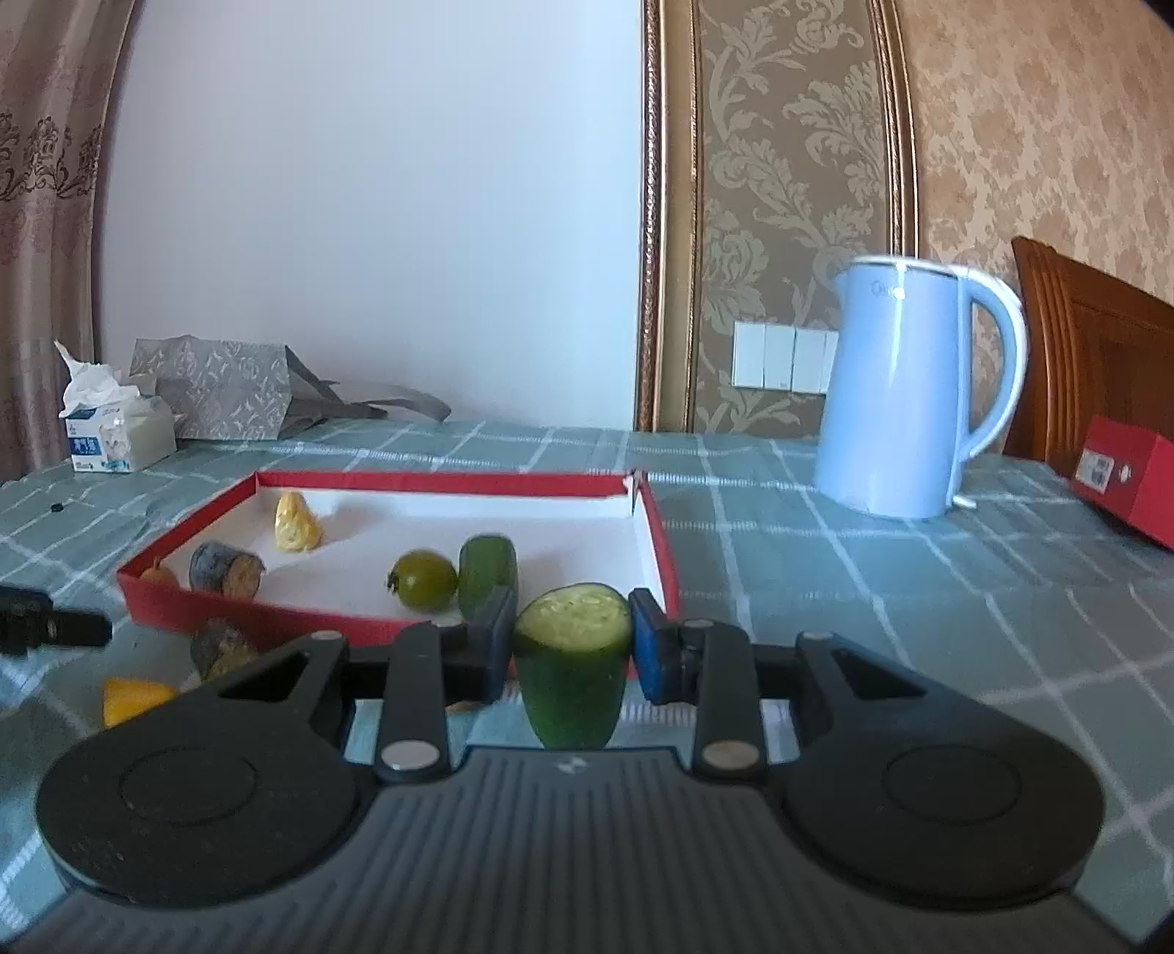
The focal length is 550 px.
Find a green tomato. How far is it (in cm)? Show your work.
Position in the image: (422, 579)
Edges: (392, 566), (454, 597)
Size in pixels = sqrt((454 - 392)**2 + (597 - 566)**2) = 69 px
True size ~ 3.7 cm
Depth = focal length * true size / size in pixels = 550 * 3.7 / 69 = 29.5 cm
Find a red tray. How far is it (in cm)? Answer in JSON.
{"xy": [652, 514], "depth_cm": 35.0}
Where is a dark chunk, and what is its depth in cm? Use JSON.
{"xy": [225, 571], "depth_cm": 26.0}
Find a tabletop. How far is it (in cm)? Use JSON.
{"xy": [880, 557], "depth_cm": 35.9}
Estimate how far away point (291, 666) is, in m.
0.08
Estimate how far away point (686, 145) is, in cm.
63.9
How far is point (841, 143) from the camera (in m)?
0.61
